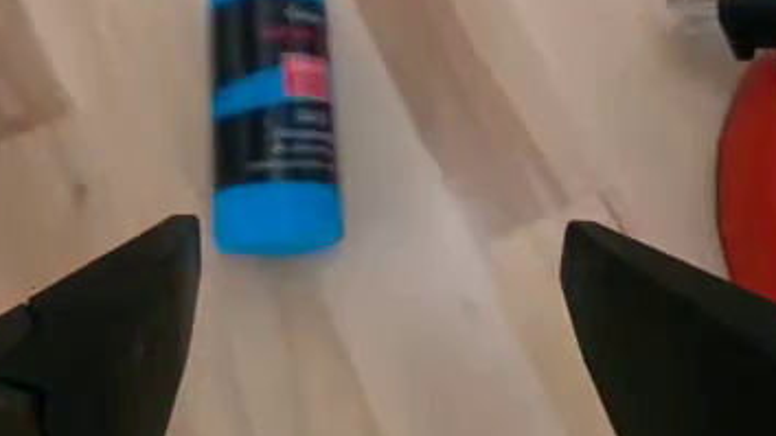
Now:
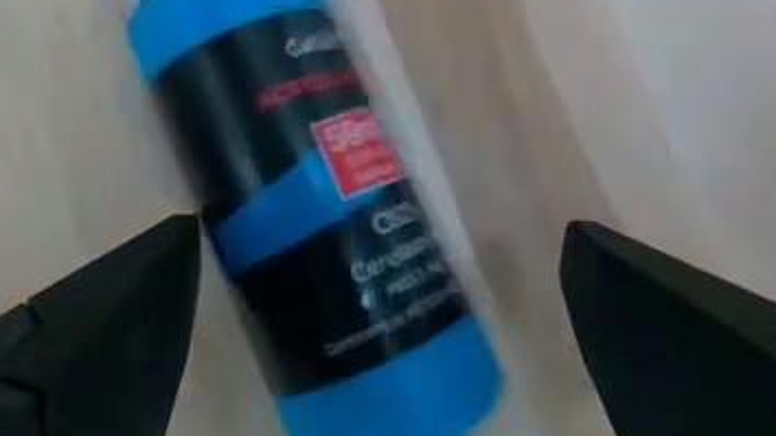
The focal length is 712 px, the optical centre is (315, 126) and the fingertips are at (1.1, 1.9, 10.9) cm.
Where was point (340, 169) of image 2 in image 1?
[290, 80]
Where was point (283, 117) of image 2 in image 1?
[267, 44]
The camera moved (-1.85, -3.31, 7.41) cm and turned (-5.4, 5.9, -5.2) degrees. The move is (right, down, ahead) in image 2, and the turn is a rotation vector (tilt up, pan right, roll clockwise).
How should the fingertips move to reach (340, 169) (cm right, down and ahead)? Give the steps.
In image 1: (290, 80)
Lens distortion: small
Corrected for the turn = (290, 80) rotated by (5.4, -5.9, 5.2) degrees = (223, 6)
Disparity in y = 6 - 169 = -163 px
Pixels from centre = 6 - 126 = -120 px
Depth = (focal length · move down - pixels from centre · move ahead) / disparity = (712 · (-3.31) - (-120) · 7.41) / (-163) = (-2356.72 - (-889.2)) / (-163) = -1467.52 / (-163) = 9.0 cm
Right of the camera = (x - centre x) · depth / focal length = (340 - 315) · 9.0 / 712 = 0.3 cm
Down from the camera = (y - centre y) · depth / focal length = (169 - 126) · 9.0 / 712 = 0.5 cm
From the fingertips = (right, down, depth) - fingertips = (0.3, 0.5, 9.0) - (1.1, 1.9, 10.9) = (-0.8, -1.4, -1.9) cm
Between the fingers? no
